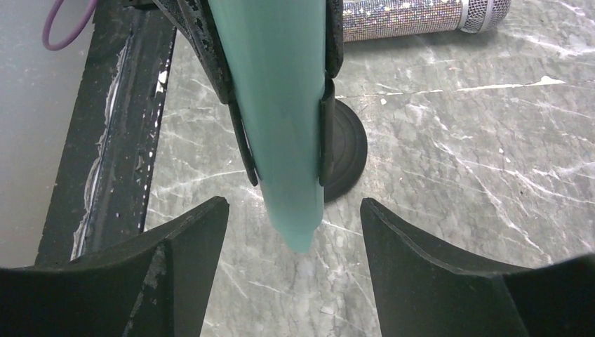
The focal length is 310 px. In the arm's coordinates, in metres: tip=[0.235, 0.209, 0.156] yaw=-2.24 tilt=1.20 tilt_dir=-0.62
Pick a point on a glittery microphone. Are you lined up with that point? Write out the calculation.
Glittery microphone: at (377, 19)
Where the gripper would land if lowered vertically: (292, 206)
Error right in the image ≈ 0.067 m
Error up in the image ≈ 0.214 m
Image right, in the arm's axes = (cos(yaw), sin(yaw)) = (cos(-2.24), sin(-2.24)) = (-0.620, -0.784)
Image up, in the arm's axes = (-sin(yaw), cos(yaw)) = (0.784, -0.620)
Move = error right * image right + error up * image up = 0.067 * (-0.620, -0.784) + 0.214 * (0.784, -0.620) = (0.126, -0.185) m
Target = tip + move = (0.235, 0.209) + (0.126, -0.185) = (0.361, 0.024) m
Length of the move = sqrt(0.126^2 + (-0.185)^2) = 0.224 m
Lined up (within 0.02 m)? 0.224 >= 0.02, so no
